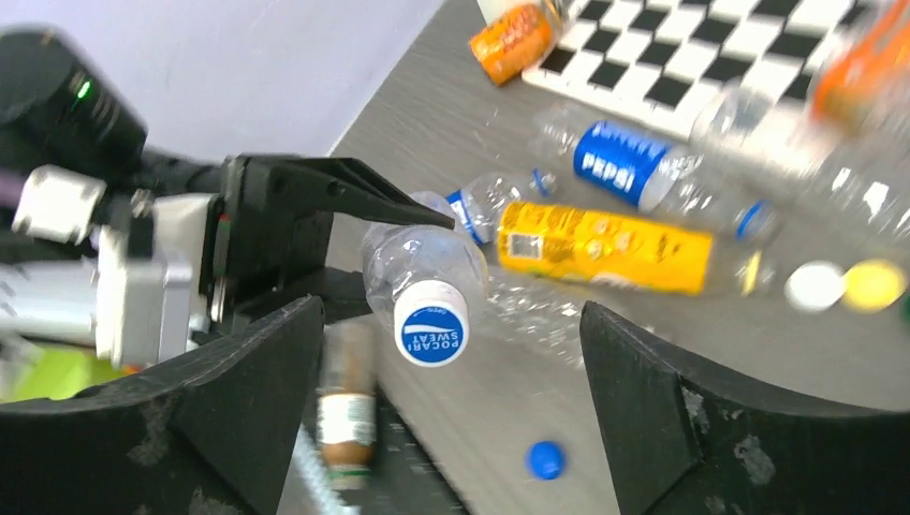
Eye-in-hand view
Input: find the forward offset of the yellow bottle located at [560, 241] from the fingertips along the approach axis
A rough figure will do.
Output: 17 centimetres.
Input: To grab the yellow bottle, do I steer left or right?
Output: Right.
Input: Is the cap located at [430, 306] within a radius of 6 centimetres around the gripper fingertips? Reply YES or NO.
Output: YES.
